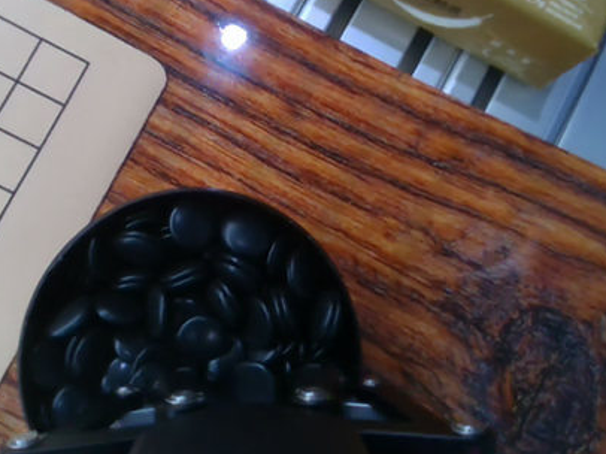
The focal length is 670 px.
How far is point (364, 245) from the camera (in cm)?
31.5
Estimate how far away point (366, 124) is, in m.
0.323
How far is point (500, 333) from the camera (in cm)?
31.7
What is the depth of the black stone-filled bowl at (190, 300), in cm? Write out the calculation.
Physical size: about 12.1 cm
Opposite edges: (24, 325), (340, 280)
Apparent size = sqrt((340 - 24)^2 + (325 - 280)^2) = 319 px
Distance = focal length * physical size / apparent size = 670 * 12.1 / 319 = 25.4 cm
